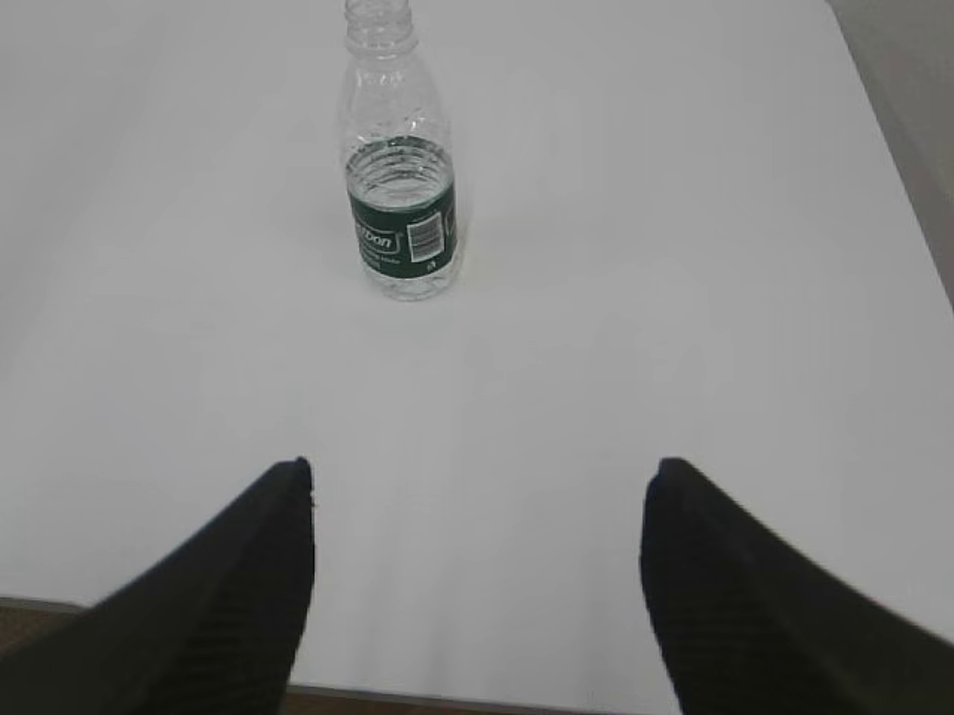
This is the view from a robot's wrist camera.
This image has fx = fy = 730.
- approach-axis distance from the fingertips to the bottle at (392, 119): 0.268 meters.
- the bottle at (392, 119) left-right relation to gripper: Left.
